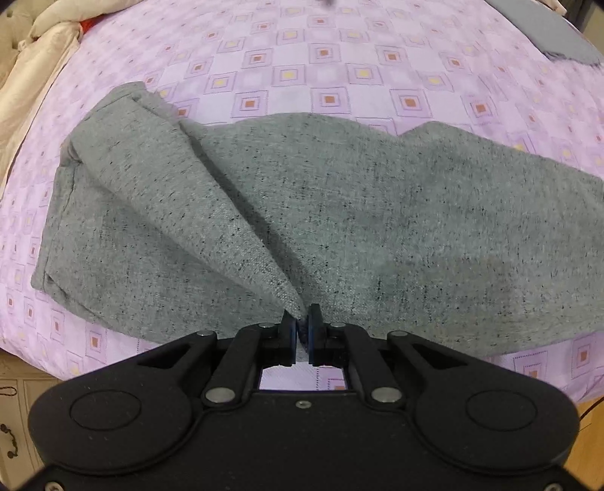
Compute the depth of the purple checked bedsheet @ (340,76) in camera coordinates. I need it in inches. The depth is 10.5 in.
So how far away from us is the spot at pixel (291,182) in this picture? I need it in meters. Looks like 0.203 m.
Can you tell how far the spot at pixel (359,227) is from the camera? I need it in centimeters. Close to 19.0 cm.
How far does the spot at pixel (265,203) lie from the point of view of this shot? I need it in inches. 7.9 in.
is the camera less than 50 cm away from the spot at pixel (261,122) yes
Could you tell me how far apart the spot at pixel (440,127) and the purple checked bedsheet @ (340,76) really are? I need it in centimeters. It's about 12.8 cm.
